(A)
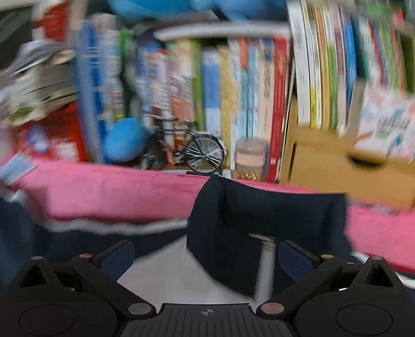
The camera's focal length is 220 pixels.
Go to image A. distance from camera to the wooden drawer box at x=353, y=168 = 11.1 inches
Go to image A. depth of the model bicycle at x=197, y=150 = 15.3 inches
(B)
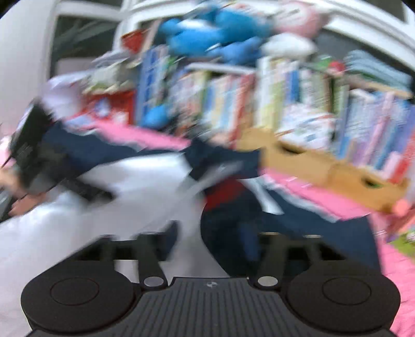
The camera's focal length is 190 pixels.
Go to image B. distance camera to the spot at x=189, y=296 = 1.9 inches
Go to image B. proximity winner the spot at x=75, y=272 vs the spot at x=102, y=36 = the spot at x=75, y=272
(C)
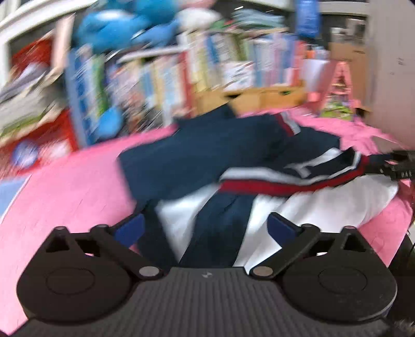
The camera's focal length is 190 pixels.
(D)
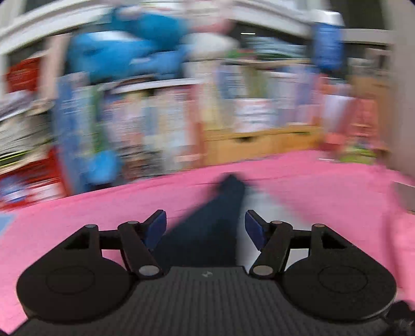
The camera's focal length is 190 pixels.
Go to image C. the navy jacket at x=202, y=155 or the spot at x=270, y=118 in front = the navy jacket at x=202, y=155
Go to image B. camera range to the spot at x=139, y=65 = 20.3 inches
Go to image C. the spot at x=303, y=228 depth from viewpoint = 3.5 inches
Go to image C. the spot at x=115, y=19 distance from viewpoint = 14.3 inches
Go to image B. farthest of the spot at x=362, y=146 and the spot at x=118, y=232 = the spot at x=362, y=146
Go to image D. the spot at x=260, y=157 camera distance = 20.8 inches
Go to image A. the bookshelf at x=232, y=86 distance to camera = 13.4 inches
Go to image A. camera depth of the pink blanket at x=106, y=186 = 12.5 inches
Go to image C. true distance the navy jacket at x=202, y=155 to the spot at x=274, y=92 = 18.8 inches
